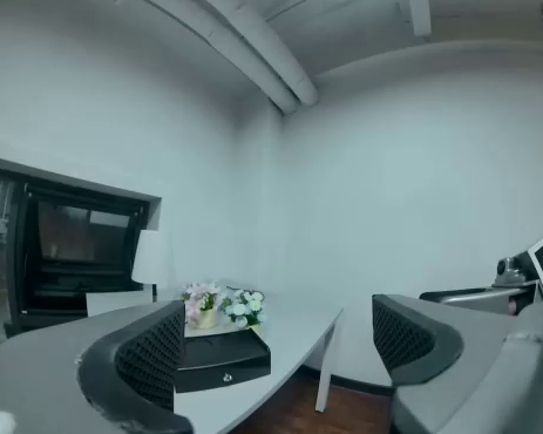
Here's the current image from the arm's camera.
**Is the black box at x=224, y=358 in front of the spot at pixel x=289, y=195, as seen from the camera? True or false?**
True

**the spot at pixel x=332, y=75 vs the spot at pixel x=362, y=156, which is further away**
spot at pixel x=332, y=75

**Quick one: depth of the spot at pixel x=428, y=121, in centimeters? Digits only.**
82.2

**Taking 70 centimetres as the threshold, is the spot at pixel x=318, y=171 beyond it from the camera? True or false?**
True

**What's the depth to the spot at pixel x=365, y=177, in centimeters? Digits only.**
107.4

